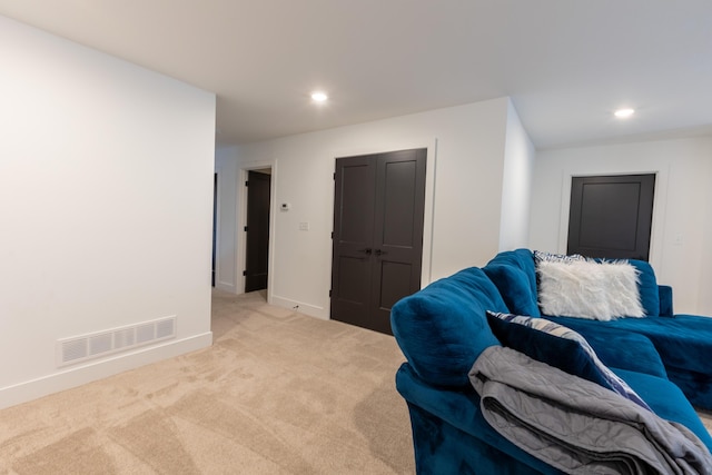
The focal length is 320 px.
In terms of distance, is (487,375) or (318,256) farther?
(318,256)

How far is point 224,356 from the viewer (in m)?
2.65

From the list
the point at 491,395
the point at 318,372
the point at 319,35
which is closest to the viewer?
the point at 491,395

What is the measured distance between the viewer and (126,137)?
231 cm

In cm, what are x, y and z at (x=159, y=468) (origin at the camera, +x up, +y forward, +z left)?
(-107, 146, 91)

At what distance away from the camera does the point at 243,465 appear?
4.91 ft

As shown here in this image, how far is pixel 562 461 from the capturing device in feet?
2.60

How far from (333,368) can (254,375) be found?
1.95 ft

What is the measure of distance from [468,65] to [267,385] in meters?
2.63

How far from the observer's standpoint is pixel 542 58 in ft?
6.75

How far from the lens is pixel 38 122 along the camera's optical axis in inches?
76.5

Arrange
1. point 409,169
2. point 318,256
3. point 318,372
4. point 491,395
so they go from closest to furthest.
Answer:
point 491,395 < point 318,372 < point 409,169 < point 318,256

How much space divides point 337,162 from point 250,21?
77.2 inches

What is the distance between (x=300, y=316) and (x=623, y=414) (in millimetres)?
3428

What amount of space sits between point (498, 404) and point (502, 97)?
2.56 metres

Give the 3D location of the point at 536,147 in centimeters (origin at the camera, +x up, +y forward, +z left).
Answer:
(125, 437, -250)

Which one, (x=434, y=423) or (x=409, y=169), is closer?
(x=434, y=423)

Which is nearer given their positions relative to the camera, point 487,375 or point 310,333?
point 487,375

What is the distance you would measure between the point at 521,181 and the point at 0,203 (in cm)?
426

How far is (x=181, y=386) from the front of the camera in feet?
7.10

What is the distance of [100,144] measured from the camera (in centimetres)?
219

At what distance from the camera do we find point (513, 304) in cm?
177

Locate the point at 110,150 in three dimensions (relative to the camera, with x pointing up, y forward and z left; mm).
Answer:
(616, 2240, 1741)
